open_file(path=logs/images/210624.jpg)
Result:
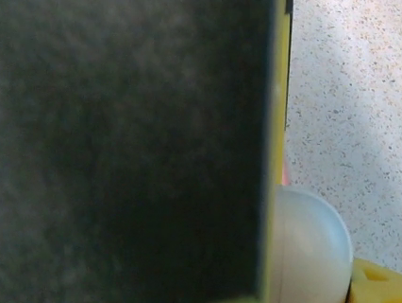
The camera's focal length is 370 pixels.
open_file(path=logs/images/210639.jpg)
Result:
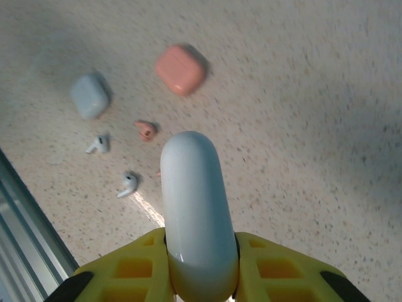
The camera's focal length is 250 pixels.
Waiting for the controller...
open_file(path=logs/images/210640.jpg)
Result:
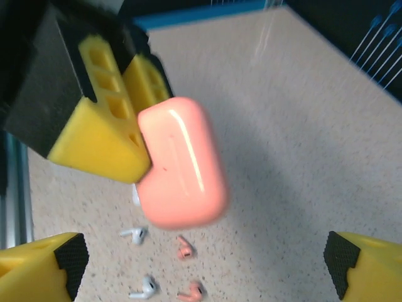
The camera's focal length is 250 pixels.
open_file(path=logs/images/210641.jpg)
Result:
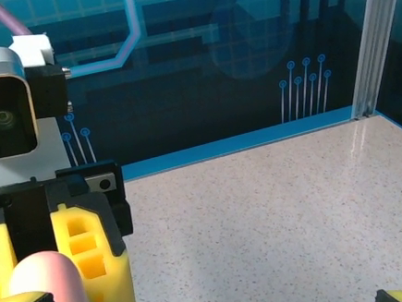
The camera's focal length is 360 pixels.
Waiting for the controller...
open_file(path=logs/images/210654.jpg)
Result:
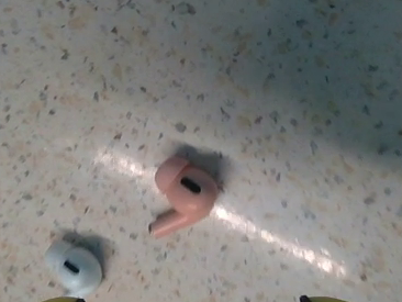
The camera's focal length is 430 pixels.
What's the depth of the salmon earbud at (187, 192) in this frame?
Roughly 131 mm.
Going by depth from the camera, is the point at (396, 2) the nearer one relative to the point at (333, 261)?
yep
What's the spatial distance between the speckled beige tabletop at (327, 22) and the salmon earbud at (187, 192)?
About 63 mm.
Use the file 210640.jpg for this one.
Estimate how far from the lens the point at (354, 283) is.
The point at (354, 283) sits about 76 mm away.
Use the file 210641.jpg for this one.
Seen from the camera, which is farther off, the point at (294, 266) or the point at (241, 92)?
The farther one is the point at (241, 92).
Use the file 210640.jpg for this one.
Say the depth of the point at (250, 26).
Estimated at 646 mm.
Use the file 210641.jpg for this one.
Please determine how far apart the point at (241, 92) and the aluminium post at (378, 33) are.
The distance is about 319 mm.
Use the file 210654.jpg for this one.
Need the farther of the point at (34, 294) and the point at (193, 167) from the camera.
I'd go with the point at (34, 294).
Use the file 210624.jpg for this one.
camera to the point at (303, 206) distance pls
66 mm, roughly.
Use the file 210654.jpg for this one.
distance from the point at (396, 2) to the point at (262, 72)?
Best guess: 39 mm.
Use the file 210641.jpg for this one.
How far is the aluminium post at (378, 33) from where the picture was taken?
Its depth is about 781 mm.
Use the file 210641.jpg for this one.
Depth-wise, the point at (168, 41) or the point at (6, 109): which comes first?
That would be the point at (6, 109).
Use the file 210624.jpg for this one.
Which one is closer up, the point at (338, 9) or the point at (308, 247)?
The point at (308, 247) is closest.
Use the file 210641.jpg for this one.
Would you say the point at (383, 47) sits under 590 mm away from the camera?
nope
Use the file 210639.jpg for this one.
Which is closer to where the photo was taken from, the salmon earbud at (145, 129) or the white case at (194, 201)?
The white case is closest.
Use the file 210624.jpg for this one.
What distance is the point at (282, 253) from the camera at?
Its depth is about 62 mm.
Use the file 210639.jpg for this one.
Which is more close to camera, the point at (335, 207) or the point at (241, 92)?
I'd say the point at (335, 207).
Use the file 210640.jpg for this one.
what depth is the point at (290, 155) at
Estimated at 422 mm.
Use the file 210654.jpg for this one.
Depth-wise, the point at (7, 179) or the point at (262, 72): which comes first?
It looks like the point at (262, 72) is nearer.
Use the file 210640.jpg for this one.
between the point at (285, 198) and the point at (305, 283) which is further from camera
I'd go with the point at (285, 198).
